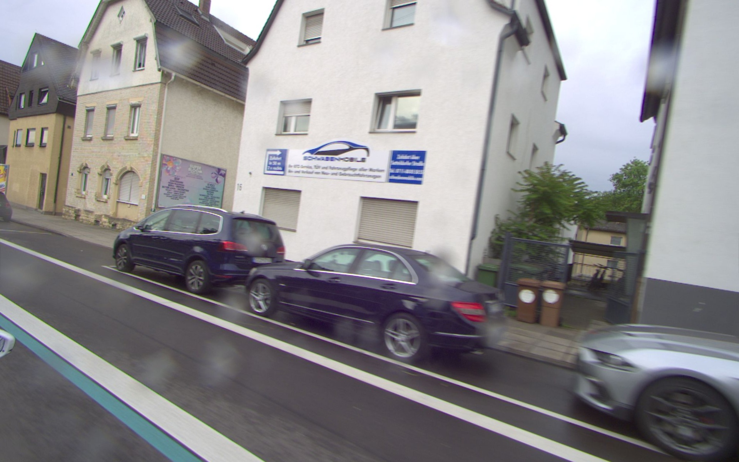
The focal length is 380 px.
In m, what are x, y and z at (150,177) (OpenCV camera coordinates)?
(-10.75, -2.98, 18.46)

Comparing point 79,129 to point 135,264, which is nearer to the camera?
point 135,264

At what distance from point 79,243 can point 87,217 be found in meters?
9.27

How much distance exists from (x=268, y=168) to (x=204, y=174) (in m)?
8.89

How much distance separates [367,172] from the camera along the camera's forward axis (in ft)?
36.7

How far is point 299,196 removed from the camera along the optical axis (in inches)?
510

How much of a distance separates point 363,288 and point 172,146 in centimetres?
1773

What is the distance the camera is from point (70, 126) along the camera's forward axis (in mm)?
25706

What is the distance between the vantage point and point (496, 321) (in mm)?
4915

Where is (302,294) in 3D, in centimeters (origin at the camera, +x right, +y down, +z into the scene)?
(-107, 80, 594)

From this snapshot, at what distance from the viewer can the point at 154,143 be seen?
18.4 m

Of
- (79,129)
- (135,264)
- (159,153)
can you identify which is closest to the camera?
(135,264)

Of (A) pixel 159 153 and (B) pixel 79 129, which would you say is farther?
(B) pixel 79 129

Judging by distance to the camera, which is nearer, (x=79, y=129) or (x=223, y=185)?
(x=223, y=185)

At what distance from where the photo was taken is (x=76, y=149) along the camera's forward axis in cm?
2355

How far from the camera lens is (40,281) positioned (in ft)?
23.0

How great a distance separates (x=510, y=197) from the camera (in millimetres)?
12045

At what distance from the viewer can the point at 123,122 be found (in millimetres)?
20238

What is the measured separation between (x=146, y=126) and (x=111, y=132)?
4082 millimetres

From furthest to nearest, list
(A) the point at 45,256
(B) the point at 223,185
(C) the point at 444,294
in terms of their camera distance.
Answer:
1. (B) the point at 223,185
2. (A) the point at 45,256
3. (C) the point at 444,294

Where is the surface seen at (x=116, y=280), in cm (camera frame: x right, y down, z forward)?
(-539, 78, 803)

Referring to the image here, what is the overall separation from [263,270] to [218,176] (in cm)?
1674

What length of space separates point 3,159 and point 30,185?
8345 millimetres
